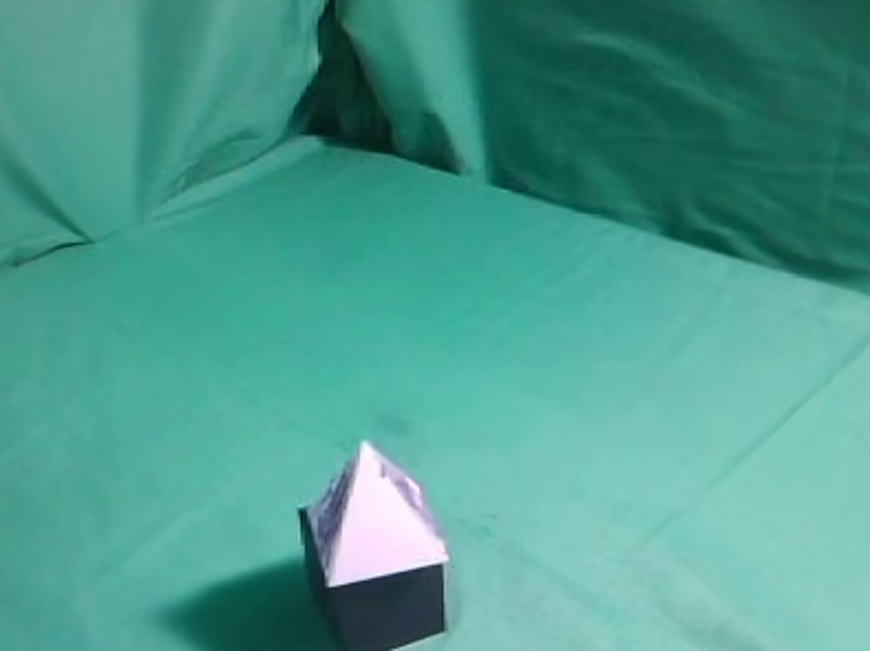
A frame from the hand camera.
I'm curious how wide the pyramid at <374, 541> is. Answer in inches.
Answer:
2.6 in
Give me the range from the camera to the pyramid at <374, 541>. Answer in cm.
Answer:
51.3 cm
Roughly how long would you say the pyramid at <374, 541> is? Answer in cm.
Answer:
9.5 cm
